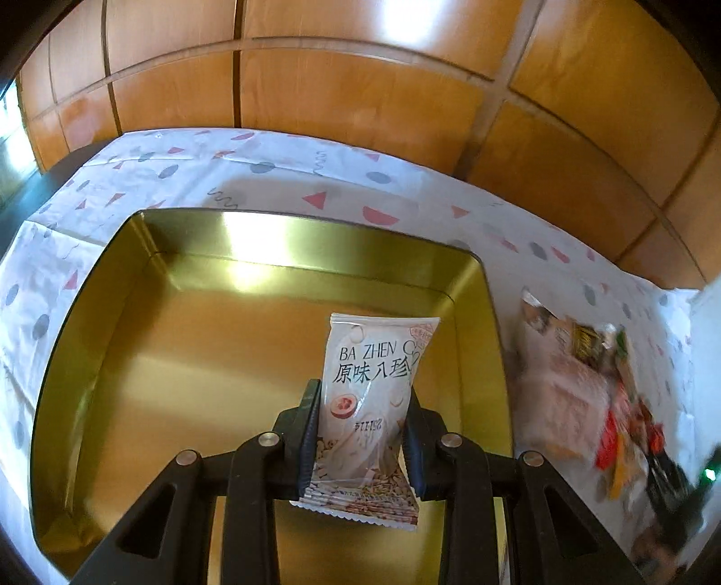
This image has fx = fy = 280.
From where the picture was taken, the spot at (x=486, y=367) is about 149 millimeters away.
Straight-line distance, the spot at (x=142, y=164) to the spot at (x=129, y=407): 359 millimeters.
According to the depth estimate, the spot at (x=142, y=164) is 271 millimeters from the camera.
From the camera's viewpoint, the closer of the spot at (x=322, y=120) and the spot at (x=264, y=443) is the spot at (x=264, y=443).
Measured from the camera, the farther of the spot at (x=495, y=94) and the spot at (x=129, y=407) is the spot at (x=495, y=94).
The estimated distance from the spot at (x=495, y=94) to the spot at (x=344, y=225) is 308 millimeters.
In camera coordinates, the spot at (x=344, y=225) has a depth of 172 millimeters.
